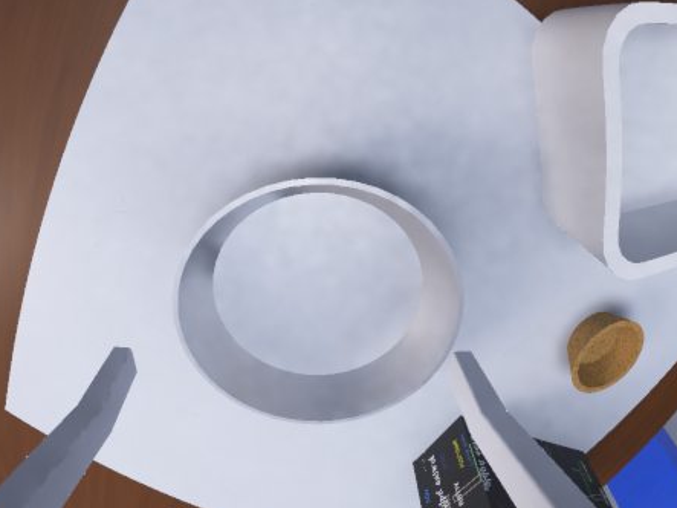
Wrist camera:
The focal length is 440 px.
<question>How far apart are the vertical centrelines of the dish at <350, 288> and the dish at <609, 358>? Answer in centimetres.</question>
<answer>Approximately 17.1 centimeters.</answer>
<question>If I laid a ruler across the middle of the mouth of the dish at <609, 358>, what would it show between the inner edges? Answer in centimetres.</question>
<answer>Approximately 4.3 centimeters.</answer>
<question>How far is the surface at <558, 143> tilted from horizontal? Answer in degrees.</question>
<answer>Approximately 90 deg.</answer>
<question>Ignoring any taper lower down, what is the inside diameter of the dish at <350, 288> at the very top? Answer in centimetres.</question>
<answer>Approximately 11.8 centimeters.</answer>
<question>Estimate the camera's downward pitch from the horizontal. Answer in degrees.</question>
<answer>Approximately 64 deg.</answer>
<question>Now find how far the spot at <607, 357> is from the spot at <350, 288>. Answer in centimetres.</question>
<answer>Approximately 17.3 centimeters.</answer>
